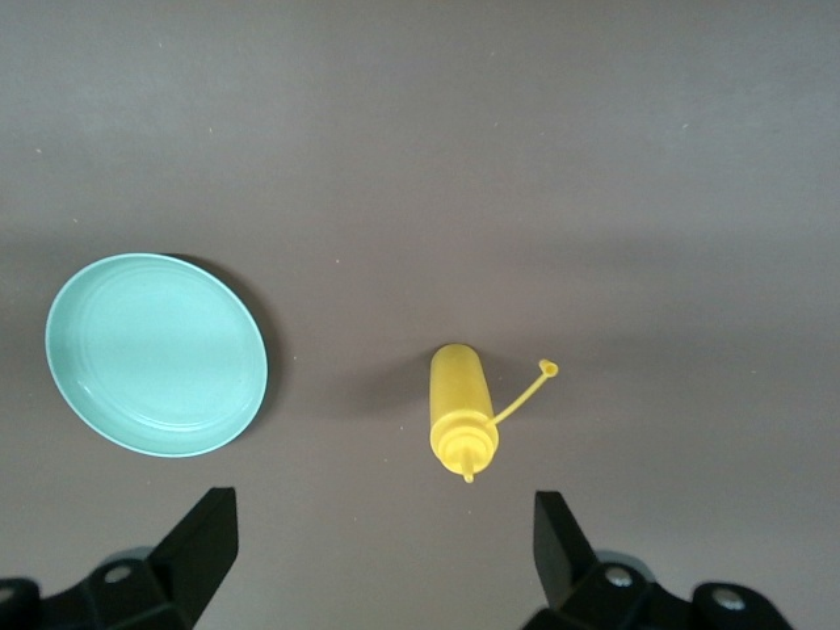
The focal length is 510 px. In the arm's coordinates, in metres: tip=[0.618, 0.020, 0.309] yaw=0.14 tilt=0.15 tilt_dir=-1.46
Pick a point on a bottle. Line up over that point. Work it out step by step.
Bottle: pixel (460, 408)
Spot straight below the gripper: (409, 291)
Offset right in the picture ≈ 0.037 m
Offset up in the picture ≈ -0.057 m
Picture right, in the arm's axes = (cos(yaw), sin(yaw)) = (cos(0.14), sin(0.14)) = (0.990, 0.140)
Picture up, in the arm's axes = (-sin(yaw), cos(yaw)) = (-0.140, 0.990)
Move = offset right × picture right + offset up × picture up = 0.037 × (0.990, 0.140) + (-0.057) × (-0.140, 0.990) = (0.045, -0.051) m
New position = tip + move = (0.618, 0.020) + (0.045, -0.051) = (0.663, -0.031) m
Length of the move = √(0.045² + (-0.051)²) = 0.068 m
Lined up before moving (within 0.02 m)? 0.068 ≥ 0.02, so no
